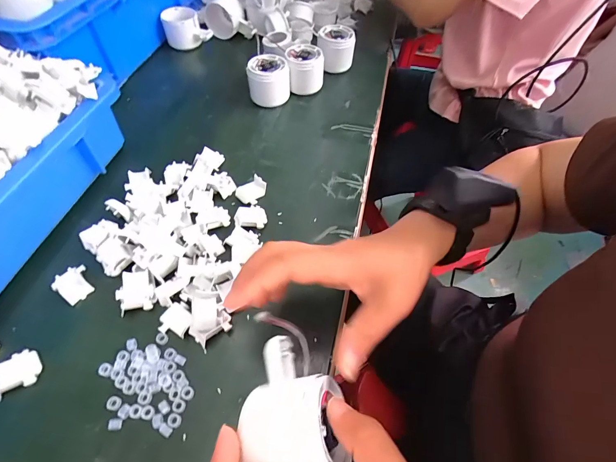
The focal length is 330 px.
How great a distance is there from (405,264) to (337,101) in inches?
13.63

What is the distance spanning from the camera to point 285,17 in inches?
21.66

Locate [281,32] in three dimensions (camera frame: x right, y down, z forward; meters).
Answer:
(-0.045, -0.333, 0.551)

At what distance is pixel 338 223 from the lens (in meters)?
0.361

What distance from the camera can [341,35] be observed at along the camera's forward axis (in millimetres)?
510

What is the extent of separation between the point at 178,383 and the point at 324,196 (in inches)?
9.46

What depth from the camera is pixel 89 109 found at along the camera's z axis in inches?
13.50

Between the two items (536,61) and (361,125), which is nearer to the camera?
(361,125)

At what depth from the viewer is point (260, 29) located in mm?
592

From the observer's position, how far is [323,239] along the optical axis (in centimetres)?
34.8

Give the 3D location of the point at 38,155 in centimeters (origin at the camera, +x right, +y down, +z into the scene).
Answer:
(-24.4, -6.9, 29.9)

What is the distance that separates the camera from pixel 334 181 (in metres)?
0.398

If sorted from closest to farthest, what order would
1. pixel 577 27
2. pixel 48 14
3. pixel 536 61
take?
pixel 48 14 < pixel 577 27 < pixel 536 61

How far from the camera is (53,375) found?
0.266 m

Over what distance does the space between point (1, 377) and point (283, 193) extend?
0.964 ft

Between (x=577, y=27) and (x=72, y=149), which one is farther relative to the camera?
(x=577, y=27)

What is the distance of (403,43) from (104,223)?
63.18 inches

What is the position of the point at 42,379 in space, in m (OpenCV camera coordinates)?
(-0.213, 0.120, 0.263)

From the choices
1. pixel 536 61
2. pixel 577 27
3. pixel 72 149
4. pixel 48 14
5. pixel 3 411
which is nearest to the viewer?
pixel 3 411

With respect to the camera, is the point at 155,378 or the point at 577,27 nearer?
the point at 155,378

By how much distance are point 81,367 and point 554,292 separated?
1.256 feet

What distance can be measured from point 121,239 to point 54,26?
271 mm

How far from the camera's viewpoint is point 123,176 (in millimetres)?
380
